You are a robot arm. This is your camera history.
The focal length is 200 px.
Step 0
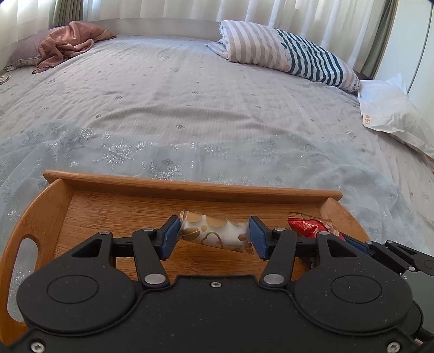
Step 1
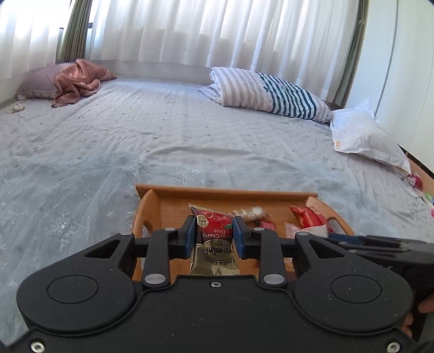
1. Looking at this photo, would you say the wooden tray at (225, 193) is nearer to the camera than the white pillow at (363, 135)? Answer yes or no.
Yes.
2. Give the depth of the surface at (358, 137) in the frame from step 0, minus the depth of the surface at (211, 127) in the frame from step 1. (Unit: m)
-0.192m.
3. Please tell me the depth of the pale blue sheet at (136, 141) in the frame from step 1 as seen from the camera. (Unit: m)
0.490m.
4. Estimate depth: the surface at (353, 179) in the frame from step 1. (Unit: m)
0.595m.
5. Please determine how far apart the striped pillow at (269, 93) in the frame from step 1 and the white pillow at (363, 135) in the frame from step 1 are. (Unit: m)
0.589m.
